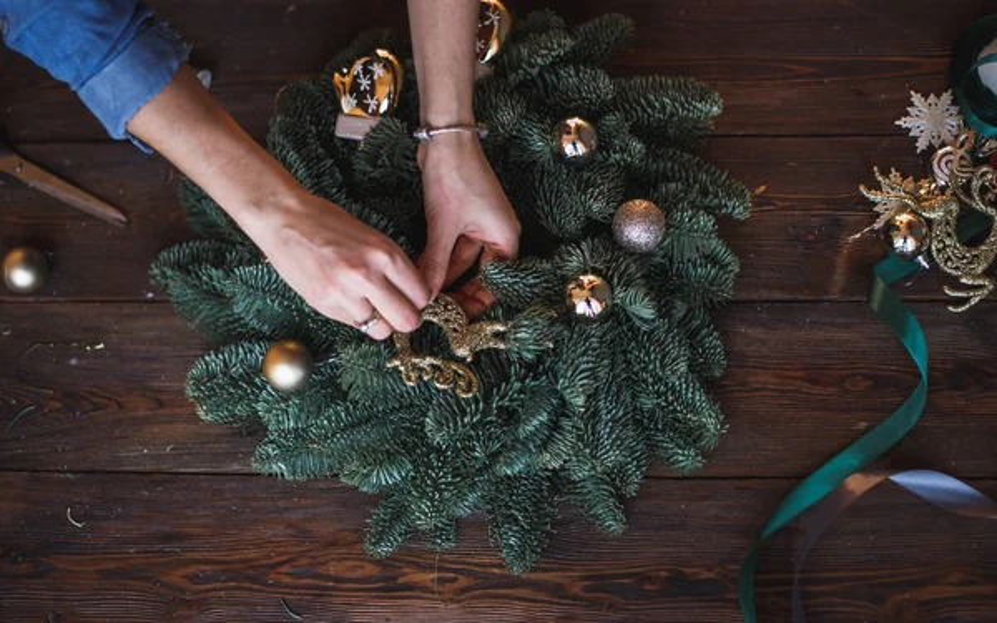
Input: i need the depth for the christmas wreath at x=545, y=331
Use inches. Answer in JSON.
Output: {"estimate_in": 37.5}
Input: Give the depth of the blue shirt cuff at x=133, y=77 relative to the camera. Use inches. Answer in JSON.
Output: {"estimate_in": 35.1}
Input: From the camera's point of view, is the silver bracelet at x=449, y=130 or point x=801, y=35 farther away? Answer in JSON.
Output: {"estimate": "point x=801, y=35"}
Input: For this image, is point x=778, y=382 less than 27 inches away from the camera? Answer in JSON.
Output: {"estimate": false}
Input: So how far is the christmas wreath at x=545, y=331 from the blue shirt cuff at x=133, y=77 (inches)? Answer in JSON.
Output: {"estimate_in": 14.4}
